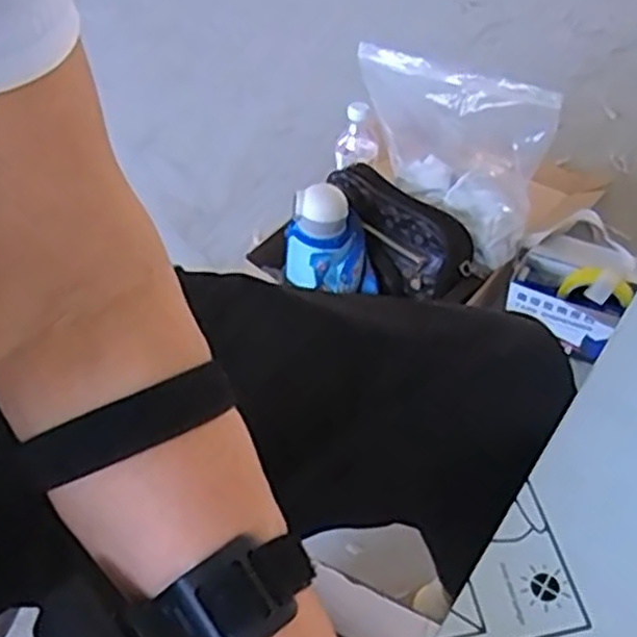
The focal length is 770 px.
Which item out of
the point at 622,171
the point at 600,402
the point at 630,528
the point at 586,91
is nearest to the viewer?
the point at 630,528

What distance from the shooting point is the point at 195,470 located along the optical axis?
29.3 cm

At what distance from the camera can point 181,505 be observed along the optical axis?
0.29 metres

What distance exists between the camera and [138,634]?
0.28 m

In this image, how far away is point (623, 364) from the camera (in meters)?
0.47

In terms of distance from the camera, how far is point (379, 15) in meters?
2.13

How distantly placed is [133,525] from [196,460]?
31mm

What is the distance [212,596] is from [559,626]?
17.7 centimetres

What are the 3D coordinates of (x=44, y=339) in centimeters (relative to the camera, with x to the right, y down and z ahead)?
(-9.8, 0.7, 29.1)

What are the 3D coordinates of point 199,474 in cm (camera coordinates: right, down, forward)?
(-4.3, 5.7, 29.3)

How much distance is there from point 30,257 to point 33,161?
40 millimetres

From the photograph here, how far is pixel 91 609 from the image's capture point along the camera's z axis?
28.7 centimetres

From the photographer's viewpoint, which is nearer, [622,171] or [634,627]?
[634,627]

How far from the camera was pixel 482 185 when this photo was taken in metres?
1.08

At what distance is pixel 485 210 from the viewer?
106.8 cm

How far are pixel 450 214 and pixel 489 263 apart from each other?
0.312ft

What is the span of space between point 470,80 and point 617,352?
0.57 metres

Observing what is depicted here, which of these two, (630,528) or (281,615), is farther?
(630,528)

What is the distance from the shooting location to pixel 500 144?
102.0 centimetres

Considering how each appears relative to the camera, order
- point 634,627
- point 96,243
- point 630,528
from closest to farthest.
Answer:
point 96,243
point 634,627
point 630,528

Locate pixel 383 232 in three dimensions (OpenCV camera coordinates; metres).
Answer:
(0.093, -0.123, 1.092)

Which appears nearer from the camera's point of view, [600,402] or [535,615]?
[535,615]

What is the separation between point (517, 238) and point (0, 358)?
88.9 cm
